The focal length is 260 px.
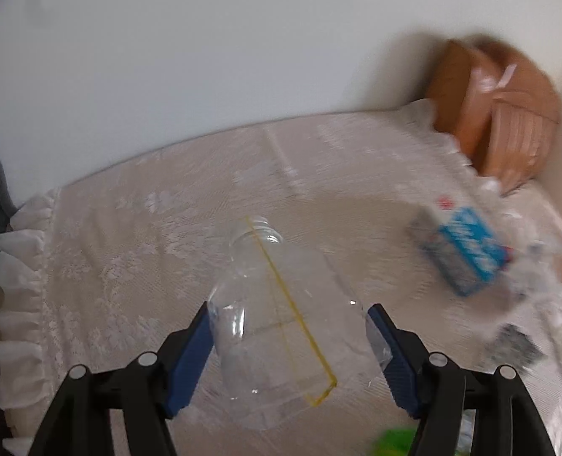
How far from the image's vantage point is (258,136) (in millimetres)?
329

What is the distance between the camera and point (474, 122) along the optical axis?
0.366 m

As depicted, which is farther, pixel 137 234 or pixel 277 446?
pixel 137 234

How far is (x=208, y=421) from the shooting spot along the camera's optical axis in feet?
0.481

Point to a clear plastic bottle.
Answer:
(279, 320)

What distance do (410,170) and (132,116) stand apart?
0.373 meters

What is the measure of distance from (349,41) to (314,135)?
15.9cm

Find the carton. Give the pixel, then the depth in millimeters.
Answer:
(462, 250), 204 millimeters

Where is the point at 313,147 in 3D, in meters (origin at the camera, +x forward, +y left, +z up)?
(0.326, -0.041, 0.106)

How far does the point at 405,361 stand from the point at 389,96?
1.531ft

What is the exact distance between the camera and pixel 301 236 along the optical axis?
245 mm

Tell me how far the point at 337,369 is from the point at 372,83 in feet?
1.425

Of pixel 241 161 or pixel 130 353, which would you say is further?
pixel 241 161

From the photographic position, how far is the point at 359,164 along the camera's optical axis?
317mm

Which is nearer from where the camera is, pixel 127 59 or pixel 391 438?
pixel 391 438

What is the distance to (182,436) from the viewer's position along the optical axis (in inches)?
5.36

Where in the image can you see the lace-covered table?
(127, 241)

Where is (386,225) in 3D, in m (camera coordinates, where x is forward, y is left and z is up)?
(0.265, -0.114, 0.004)

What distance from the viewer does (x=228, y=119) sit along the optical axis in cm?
33.0

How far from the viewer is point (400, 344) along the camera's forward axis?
77 mm
